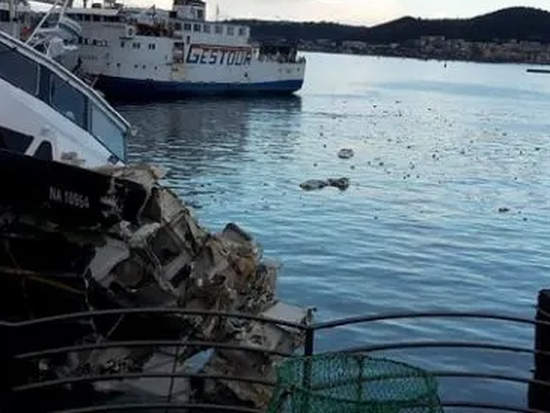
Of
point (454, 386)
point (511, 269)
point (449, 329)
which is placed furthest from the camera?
point (511, 269)

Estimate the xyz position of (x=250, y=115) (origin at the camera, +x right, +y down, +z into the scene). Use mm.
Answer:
(-1731, -6547, 66841)

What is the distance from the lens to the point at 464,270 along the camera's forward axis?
2329cm

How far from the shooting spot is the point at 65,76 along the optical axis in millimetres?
18190

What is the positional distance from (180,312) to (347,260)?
1775 centimetres

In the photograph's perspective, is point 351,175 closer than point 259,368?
No

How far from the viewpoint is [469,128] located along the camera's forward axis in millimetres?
66993

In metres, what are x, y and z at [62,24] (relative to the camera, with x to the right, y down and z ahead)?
(-5.30, -4.53, 23.10)

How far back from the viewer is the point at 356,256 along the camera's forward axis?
24.0 metres

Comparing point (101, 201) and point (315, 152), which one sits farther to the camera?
point (315, 152)

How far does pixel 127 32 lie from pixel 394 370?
6766 cm

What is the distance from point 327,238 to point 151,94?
4957 centimetres

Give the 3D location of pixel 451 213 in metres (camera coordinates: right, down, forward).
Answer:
(5.88, 0.22, 31.20)

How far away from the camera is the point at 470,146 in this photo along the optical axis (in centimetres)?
5341

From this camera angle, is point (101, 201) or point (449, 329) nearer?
point (101, 201)

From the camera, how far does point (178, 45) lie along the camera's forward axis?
74860 mm

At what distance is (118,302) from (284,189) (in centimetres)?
2104

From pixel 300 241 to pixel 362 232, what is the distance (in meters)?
2.43

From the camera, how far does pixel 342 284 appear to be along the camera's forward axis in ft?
69.9

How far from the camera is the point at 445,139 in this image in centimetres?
5745

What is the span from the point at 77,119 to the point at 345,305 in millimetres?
6707

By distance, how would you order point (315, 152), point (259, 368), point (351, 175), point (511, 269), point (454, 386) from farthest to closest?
point (315, 152) → point (351, 175) → point (511, 269) → point (454, 386) → point (259, 368)

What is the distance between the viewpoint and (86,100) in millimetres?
18720
